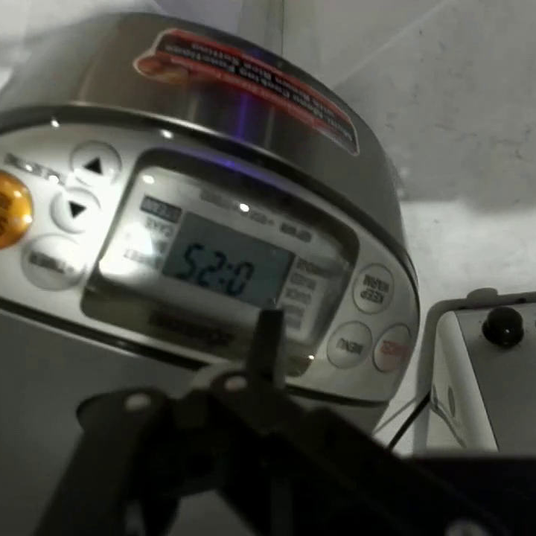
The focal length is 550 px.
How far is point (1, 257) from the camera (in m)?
0.170
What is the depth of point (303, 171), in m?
0.205
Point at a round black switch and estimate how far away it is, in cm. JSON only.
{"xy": [504, 318], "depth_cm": 40.6}
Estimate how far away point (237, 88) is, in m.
0.222
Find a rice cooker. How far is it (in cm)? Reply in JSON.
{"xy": [156, 199], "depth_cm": 18.1}
